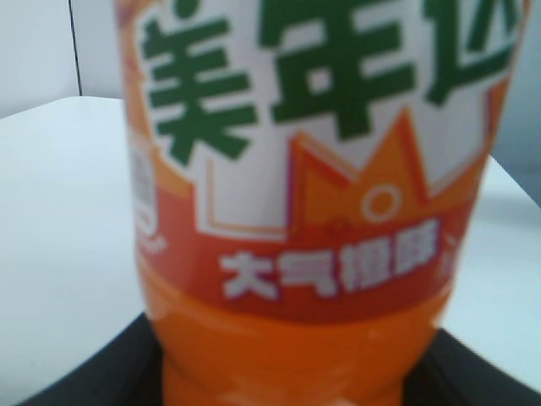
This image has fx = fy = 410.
distance from camera to point (101, 16) (cm) = 56.7
range to point (539, 307) (cm) = 23.6
camera-to-point (477, 295) distance (cm) = 24.4
larger camera distance point (37, 178) or point (70, 19) = point (70, 19)
3D dist point (70, 19) to point (13, 126) (cm) = 20.1
estimated 3D distance, point (93, 146) to point (477, 295) (cm) = 37.0
